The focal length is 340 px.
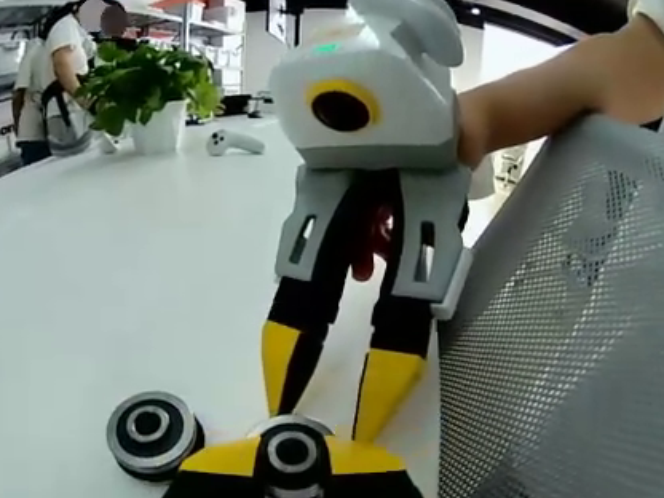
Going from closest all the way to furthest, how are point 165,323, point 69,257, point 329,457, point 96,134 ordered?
point 329,457
point 165,323
point 69,257
point 96,134

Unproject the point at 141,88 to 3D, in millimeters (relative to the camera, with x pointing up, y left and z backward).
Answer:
(377, 415, -611)

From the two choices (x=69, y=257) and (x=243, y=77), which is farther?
(x=243, y=77)

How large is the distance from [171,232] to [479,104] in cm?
30.7

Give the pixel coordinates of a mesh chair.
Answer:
[629,379]

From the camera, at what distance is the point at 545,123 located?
0.656ft

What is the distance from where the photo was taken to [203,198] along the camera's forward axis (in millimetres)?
426

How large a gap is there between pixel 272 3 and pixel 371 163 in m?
2.08

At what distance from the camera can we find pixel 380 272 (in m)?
0.29

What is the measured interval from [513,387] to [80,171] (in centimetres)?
84.2

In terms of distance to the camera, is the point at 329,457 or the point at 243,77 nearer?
the point at 329,457

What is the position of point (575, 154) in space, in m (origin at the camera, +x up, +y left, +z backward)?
(0.071, -0.171, -0.185)

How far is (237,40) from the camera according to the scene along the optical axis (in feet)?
13.40

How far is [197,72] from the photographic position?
2.206 ft

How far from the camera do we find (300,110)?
0.415 feet

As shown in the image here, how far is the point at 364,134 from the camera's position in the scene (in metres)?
0.13

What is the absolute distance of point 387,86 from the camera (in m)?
0.11

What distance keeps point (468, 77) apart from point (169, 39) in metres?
4.49
